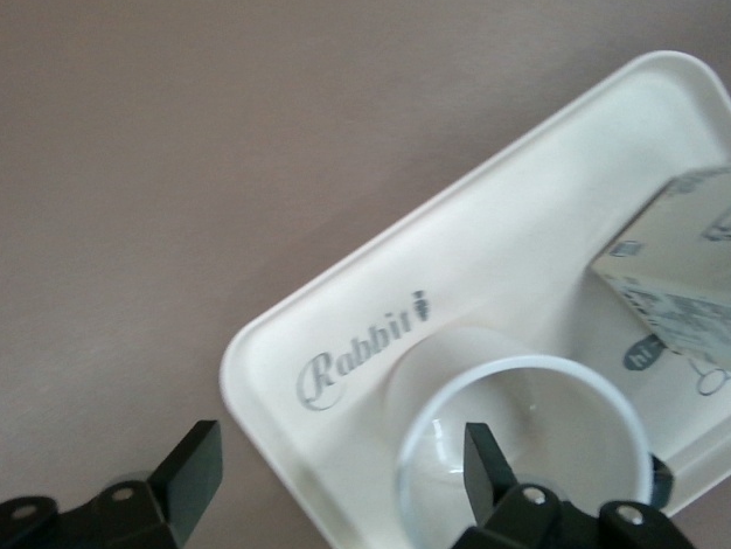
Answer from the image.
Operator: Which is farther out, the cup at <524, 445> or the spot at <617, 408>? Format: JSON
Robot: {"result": "cup at <524, 445>"}
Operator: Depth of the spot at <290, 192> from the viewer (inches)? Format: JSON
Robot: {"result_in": 9.4}
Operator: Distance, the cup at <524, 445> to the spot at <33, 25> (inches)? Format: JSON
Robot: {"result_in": 13.2}
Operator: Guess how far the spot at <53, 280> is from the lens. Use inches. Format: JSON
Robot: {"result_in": 9.3}
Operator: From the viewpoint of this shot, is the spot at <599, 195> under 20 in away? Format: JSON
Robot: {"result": true}
